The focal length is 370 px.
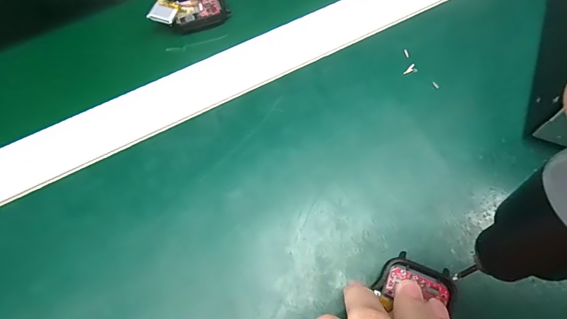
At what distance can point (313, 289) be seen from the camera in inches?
7.75

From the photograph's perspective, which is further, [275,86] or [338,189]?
[275,86]

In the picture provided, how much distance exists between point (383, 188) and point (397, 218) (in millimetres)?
19

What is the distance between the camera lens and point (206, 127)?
246 mm

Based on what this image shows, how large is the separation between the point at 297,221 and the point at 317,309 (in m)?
0.050

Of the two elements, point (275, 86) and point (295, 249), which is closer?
point (295, 249)

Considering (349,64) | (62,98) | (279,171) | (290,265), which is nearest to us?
(290,265)

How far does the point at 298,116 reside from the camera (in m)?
0.244

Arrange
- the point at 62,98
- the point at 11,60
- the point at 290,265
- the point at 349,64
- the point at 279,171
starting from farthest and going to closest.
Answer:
the point at 62,98, the point at 11,60, the point at 349,64, the point at 279,171, the point at 290,265

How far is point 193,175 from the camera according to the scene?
235 mm

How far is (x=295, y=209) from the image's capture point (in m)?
0.219

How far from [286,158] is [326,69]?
0.076 meters

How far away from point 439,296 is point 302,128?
0.410 ft

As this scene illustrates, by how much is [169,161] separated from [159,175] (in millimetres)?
11

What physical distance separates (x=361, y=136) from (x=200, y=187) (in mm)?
106

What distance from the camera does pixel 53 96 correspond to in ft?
2.901

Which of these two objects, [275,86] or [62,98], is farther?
[62,98]

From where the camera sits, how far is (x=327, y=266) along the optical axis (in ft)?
0.660

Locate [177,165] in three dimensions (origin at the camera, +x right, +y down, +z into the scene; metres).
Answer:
(-0.068, 0.004, 0.238)

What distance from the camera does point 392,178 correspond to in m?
0.217

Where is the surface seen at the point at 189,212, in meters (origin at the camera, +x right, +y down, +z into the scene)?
(-0.057, 0.033, 0.226)

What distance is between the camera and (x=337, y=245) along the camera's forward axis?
20.6 centimetres

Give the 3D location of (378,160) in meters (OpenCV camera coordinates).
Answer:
(0.058, 0.000, 0.223)
